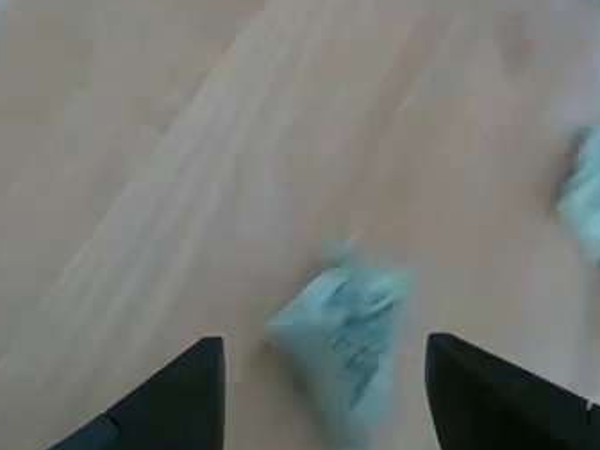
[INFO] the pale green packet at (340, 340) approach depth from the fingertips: 1.8 centimetres
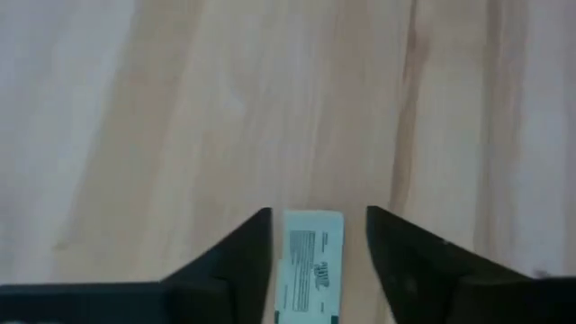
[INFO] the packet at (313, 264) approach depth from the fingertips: 3.9 centimetres
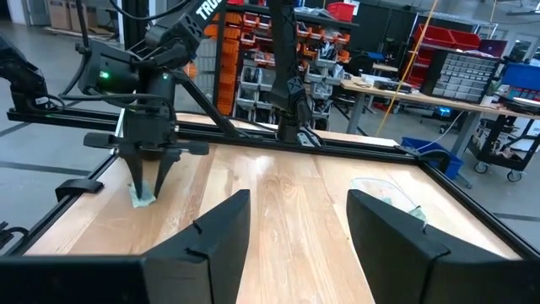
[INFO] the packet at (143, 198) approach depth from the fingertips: 28.5 centimetres
